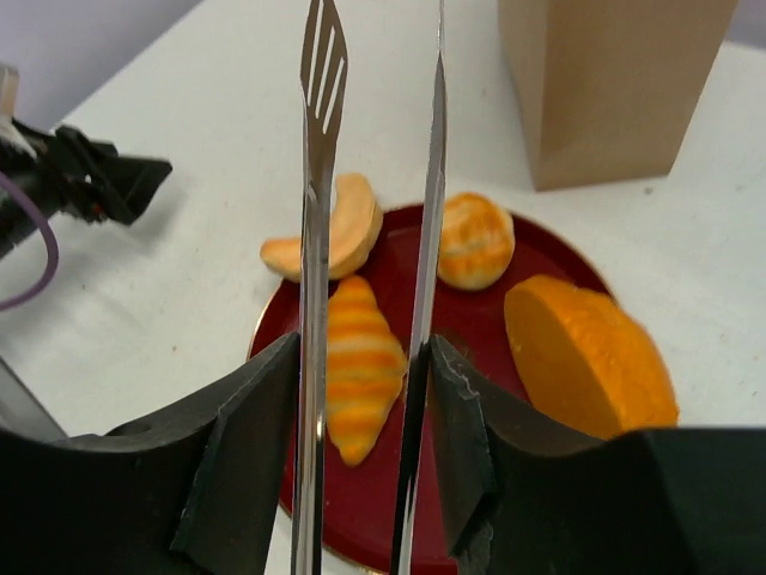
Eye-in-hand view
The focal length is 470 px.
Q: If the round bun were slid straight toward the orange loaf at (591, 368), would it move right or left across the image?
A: right
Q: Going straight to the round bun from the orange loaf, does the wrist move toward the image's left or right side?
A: left
